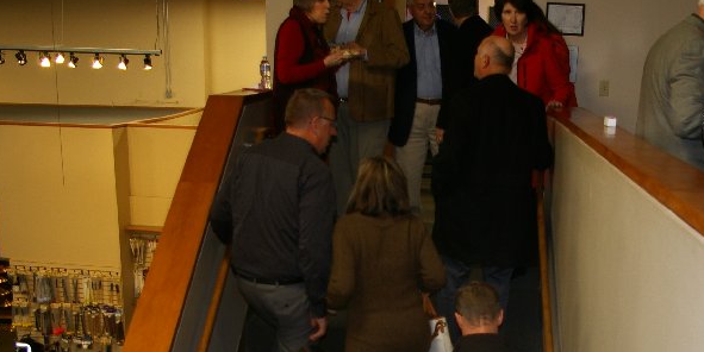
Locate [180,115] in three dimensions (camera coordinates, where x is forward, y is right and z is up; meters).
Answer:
(12.60, -2.80, 0.98)

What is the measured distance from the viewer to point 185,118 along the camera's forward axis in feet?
42.2

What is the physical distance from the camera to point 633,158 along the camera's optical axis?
2.38m

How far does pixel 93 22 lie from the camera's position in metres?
14.7

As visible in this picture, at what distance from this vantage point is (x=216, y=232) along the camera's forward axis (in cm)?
353

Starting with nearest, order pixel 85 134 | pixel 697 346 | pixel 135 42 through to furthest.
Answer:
1. pixel 697 346
2. pixel 85 134
3. pixel 135 42

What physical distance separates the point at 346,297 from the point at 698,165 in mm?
1526

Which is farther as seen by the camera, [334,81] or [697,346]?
[334,81]

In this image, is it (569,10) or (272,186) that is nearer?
(272,186)

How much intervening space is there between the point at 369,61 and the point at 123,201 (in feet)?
23.6

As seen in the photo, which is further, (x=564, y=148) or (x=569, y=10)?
(x=569, y=10)

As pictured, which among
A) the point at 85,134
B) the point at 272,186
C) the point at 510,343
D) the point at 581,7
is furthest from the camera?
the point at 85,134

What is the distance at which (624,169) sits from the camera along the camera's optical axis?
2356 mm

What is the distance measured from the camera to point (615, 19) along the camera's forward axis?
6563 millimetres

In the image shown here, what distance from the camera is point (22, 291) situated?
11.4 metres

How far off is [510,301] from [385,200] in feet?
5.49

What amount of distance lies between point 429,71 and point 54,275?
27.0 ft

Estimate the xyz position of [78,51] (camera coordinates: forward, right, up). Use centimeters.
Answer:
(1235, -438, 199)

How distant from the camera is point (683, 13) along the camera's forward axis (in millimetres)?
6518

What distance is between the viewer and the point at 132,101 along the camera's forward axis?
14911 mm

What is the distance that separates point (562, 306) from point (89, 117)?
1047 cm

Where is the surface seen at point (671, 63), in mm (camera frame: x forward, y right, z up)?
(2953, 1226, 432)

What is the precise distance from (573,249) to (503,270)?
0.47 metres
